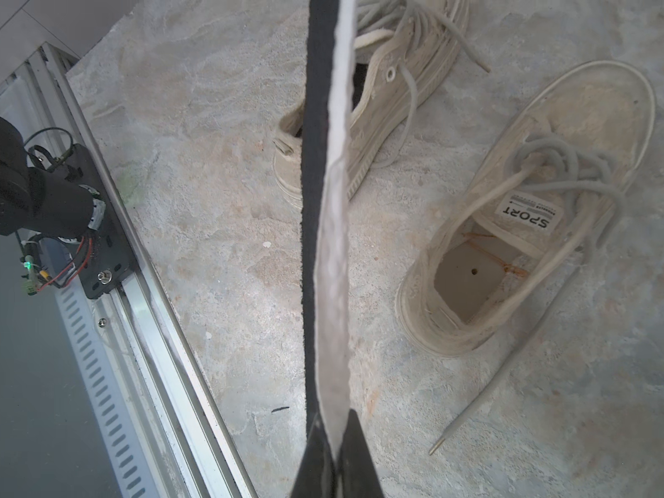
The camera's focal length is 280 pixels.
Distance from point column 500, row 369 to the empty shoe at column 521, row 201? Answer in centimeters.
12.8
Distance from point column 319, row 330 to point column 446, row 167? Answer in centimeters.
25.6
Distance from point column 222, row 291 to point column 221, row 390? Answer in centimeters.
9.5
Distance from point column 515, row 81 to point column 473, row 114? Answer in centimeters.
4.9
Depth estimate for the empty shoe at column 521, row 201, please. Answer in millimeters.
201
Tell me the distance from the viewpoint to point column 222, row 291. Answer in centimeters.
30.4
